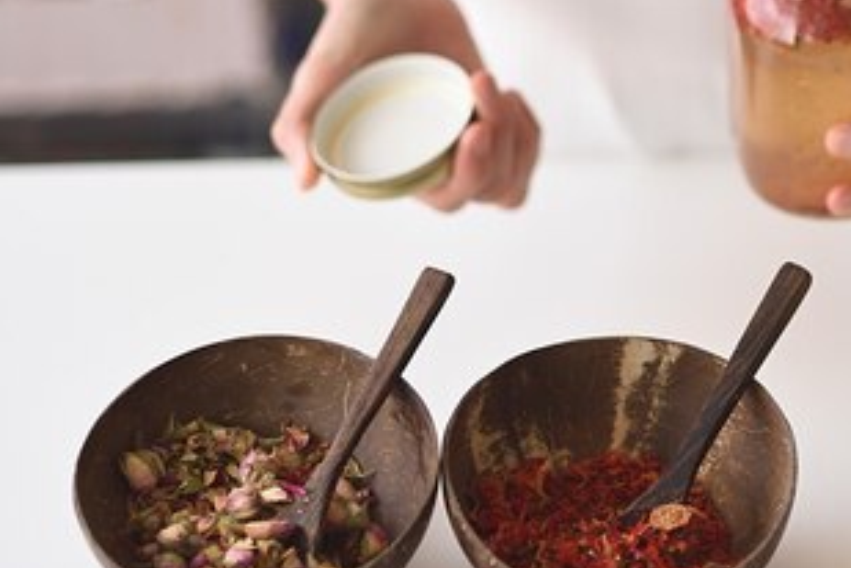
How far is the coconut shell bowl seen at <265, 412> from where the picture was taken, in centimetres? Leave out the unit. 128.3
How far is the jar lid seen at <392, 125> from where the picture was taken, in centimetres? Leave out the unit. 139.2
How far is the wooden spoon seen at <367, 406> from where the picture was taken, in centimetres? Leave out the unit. 123.9
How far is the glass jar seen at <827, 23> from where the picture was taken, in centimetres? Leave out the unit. 134.3
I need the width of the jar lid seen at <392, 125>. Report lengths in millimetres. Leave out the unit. 73
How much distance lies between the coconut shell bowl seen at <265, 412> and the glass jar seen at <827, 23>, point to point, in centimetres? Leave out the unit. 27.4
